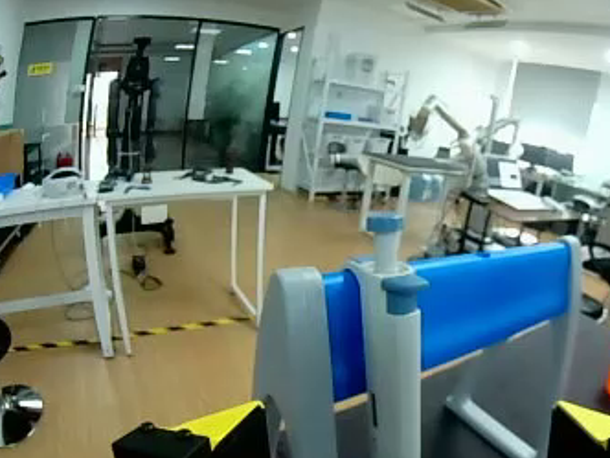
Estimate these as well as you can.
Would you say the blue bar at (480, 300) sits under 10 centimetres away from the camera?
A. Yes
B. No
B. No
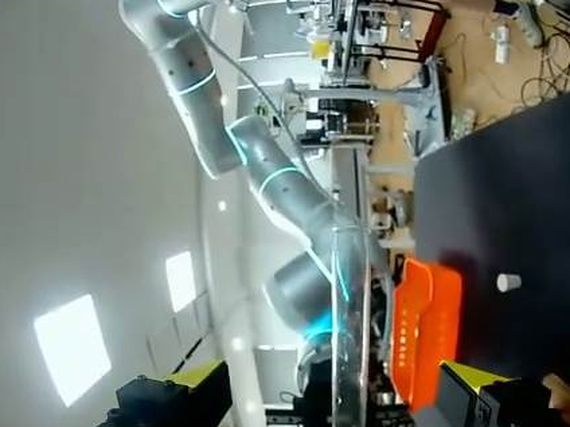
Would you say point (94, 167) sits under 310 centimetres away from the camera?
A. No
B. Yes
B. Yes
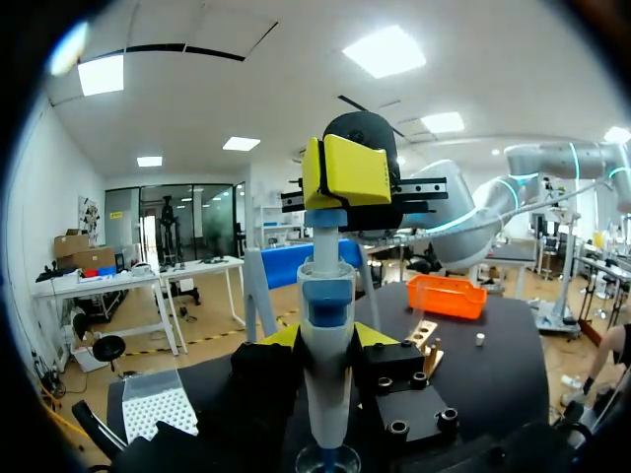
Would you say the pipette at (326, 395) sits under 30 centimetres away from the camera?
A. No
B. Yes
B. Yes
